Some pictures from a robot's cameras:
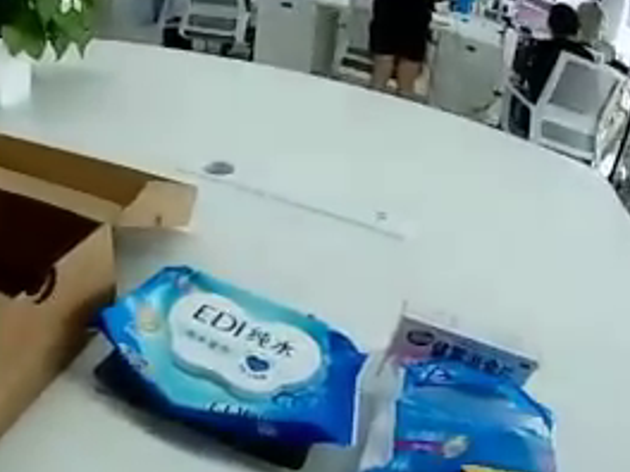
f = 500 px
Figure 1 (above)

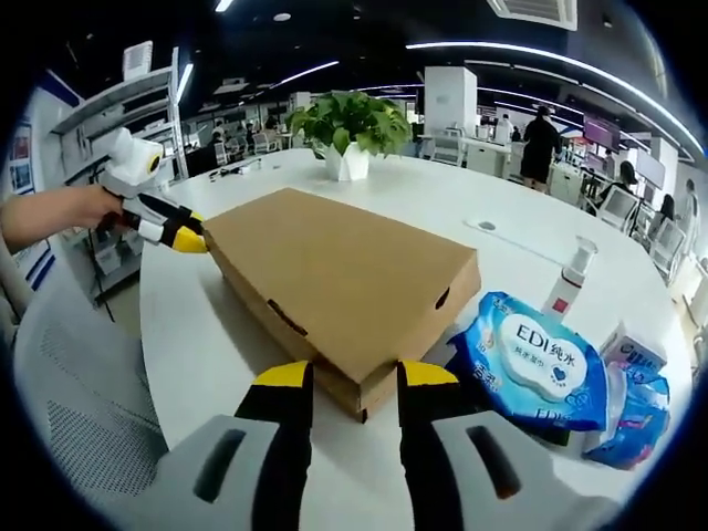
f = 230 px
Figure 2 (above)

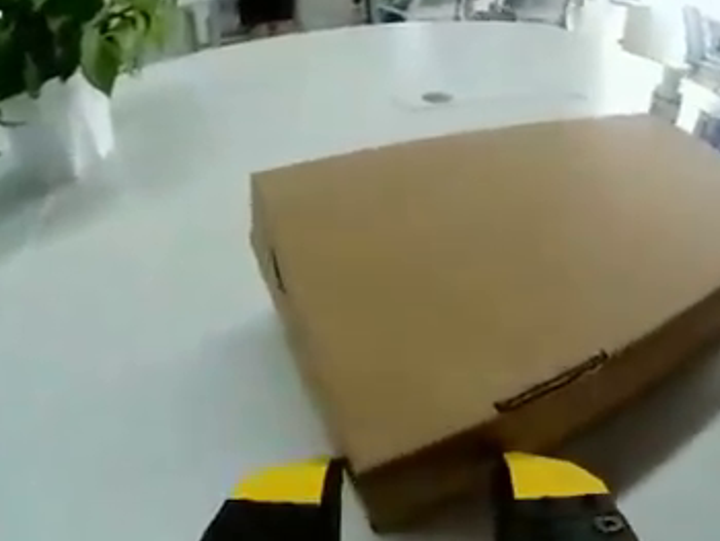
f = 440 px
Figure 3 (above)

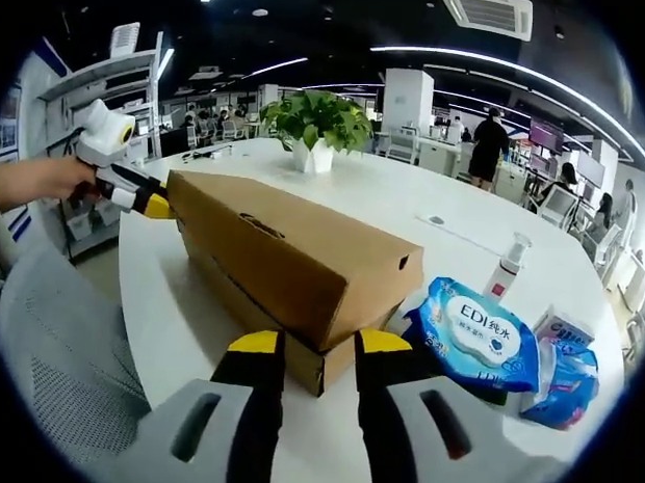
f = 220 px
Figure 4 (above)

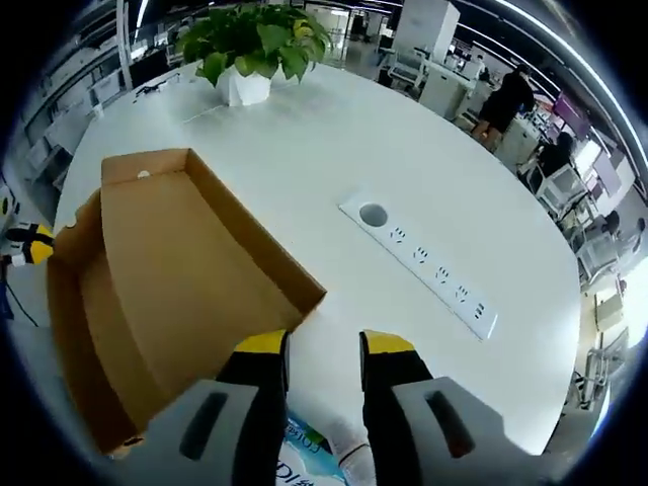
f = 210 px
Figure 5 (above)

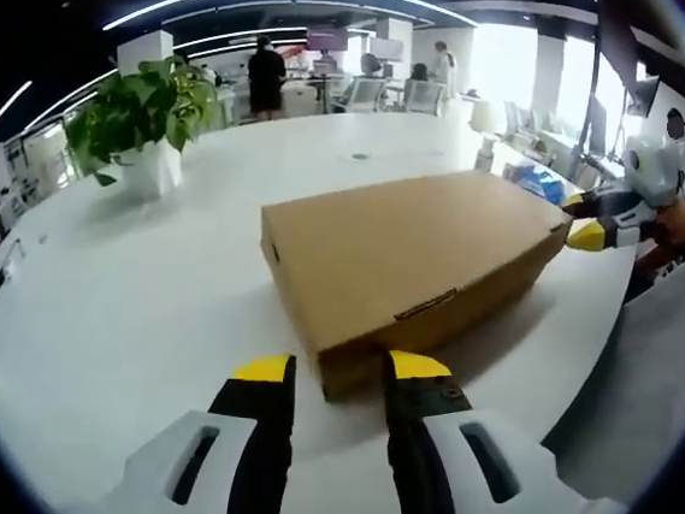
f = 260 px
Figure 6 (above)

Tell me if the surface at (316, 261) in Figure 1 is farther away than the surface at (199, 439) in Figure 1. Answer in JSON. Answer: {"estimate": true}
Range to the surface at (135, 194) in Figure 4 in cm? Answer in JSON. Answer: {"estimate_cm": 18.8}
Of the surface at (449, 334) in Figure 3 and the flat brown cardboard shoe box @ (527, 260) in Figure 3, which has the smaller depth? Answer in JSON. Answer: {"estimate": "surface at (449, 334) in Figure 3"}
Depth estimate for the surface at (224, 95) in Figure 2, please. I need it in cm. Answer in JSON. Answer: {"estimate_cm": 451.8}
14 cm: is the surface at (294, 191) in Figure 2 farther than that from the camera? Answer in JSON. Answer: {"estimate": true}
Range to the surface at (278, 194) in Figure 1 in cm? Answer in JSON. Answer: {"estimate_cm": 60.0}
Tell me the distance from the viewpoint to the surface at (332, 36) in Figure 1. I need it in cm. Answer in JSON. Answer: {"estimate_cm": 322.9}
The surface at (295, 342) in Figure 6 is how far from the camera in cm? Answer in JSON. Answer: {"estimate_cm": 21.9}
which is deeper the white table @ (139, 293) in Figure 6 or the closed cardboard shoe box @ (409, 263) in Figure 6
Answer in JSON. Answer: {"estimate": "white table"}
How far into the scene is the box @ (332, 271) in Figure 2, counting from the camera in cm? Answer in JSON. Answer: {"estimate_cm": 16.1}
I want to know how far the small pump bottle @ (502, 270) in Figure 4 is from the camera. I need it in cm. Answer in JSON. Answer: {"estimate_cm": 19.4}
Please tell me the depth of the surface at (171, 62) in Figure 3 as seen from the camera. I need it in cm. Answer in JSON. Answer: {"estimate_cm": 84.9}
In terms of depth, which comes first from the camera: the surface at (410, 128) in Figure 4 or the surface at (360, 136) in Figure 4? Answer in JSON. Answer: {"estimate": "surface at (360, 136) in Figure 4"}
